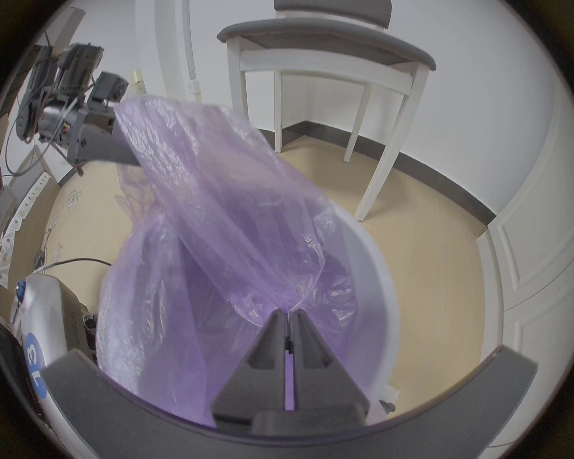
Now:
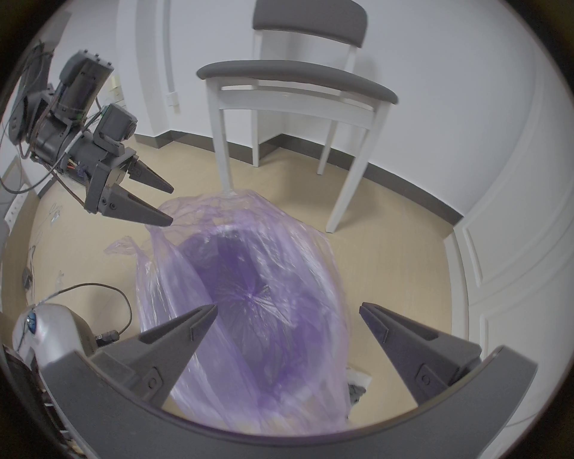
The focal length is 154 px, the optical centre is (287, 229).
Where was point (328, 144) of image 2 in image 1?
[355, 130]
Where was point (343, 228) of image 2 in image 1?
[373, 217]
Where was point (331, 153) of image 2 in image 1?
[359, 141]
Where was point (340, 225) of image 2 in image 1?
[370, 214]
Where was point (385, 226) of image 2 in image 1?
[418, 219]
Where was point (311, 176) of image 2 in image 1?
[338, 163]
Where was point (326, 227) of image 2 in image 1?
[356, 214]
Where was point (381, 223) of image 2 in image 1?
[414, 216]
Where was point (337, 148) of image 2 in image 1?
[365, 135]
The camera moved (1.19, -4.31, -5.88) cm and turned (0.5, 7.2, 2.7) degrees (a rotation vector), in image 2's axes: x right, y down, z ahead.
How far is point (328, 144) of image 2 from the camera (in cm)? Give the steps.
In image 1: (355, 130)
Lens distortion: too large to triangulate
Estimated depth ≈ 63.2 cm
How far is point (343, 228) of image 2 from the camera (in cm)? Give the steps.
In image 1: (373, 217)
Lens distortion: too large to triangulate
Estimated depth ≈ 55.3 cm
